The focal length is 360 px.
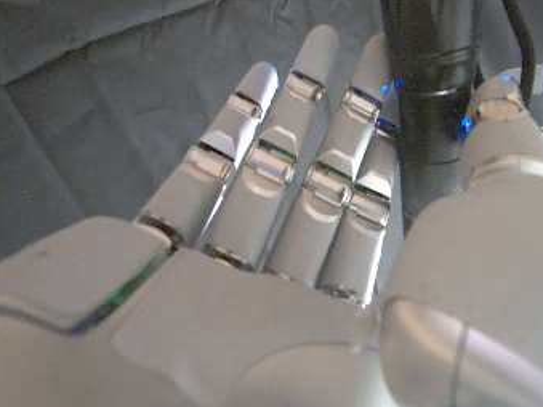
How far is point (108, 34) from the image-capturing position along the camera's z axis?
461 millimetres

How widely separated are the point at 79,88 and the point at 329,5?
1.165ft

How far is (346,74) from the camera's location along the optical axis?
0.56 m

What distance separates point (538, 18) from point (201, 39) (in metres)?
0.64

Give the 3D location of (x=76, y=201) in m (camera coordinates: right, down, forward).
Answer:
(-0.261, -0.004, 0.515)

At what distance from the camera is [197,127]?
0.52m

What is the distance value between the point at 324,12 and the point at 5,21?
1.288 feet

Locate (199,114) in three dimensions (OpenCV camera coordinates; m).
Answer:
(-0.099, -0.117, 0.518)

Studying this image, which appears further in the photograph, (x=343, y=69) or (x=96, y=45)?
(x=343, y=69)

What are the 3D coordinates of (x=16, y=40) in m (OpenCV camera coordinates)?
(-0.290, -0.174, 0.442)

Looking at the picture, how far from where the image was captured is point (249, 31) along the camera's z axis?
499 mm

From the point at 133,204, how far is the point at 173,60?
0.20 m

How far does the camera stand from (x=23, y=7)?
0.43 m

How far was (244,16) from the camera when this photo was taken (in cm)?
49.2

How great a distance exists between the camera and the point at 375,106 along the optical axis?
11.4cm

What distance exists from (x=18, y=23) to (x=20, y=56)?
3.4 centimetres

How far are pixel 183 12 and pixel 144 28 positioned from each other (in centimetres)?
5.2

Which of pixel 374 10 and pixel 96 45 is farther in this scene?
pixel 374 10

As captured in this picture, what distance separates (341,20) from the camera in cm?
52.6

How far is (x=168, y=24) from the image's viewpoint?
0.47 m
